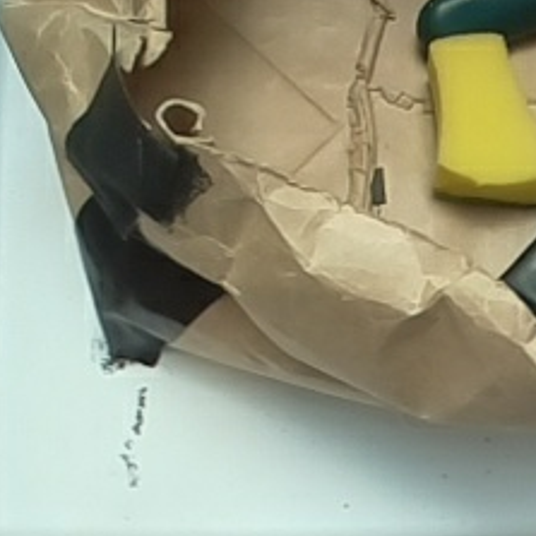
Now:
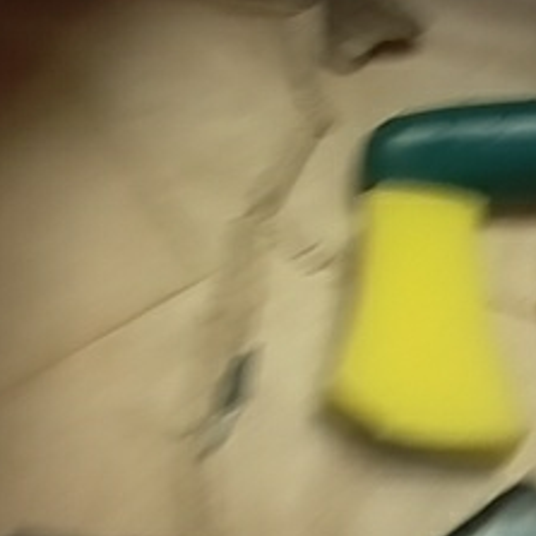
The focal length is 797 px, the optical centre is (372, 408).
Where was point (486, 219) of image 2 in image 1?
[510, 46]
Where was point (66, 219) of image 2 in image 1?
[245, 115]
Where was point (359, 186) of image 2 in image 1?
[422, 46]
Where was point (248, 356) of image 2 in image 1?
[383, 167]
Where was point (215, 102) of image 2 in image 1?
[317, 16]
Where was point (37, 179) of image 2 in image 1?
[220, 94]
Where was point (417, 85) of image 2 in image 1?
out of view
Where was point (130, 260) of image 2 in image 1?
[292, 130]
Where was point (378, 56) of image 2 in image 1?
out of view
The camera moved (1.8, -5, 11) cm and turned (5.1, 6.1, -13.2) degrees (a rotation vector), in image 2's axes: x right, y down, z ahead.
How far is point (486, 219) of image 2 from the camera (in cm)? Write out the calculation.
In image 1: (510, 46)
Lens distortion: too large to triangulate
Estimated depth ≈ 20.4 cm
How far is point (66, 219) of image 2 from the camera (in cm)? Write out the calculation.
In image 1: (245, 115)
Lens distortion: small
With the camera's turn undone = (245, 115) rotated by (-5.1, -6.1, 13.2) degrees = (224, 158)
Shift in x = 224 - 66 = 158 px
Pixels from centre = 224 - 372 = -148 px
Depth = (focal length * move right - pixels from centre * move ahead) / shift = (797 * 1.8 - (-148) * 11) / 158 = (1434.6 - (-1628)) / 158 = 3062.6 / 158 = 19.4 cm
